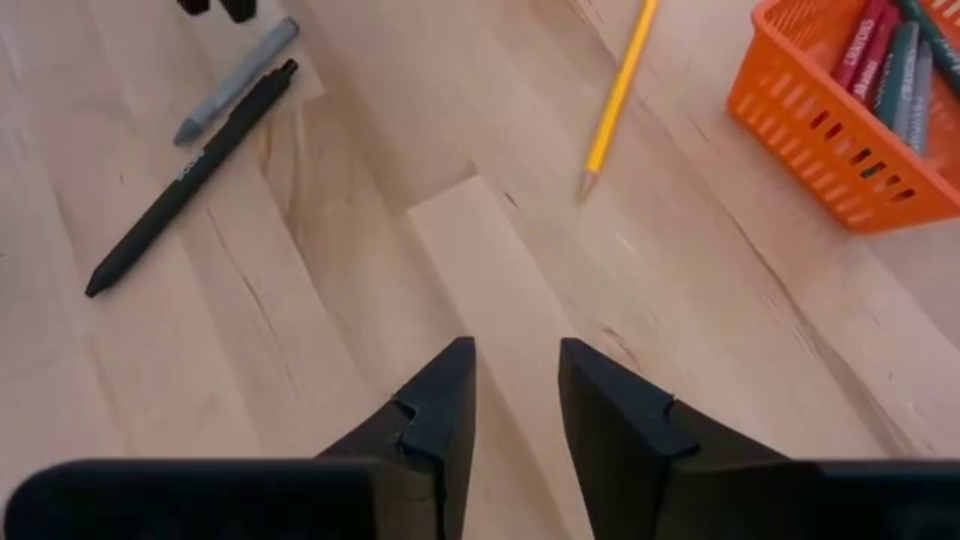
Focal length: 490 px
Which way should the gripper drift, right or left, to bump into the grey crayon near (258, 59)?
Left
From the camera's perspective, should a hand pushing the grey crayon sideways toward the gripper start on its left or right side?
Left
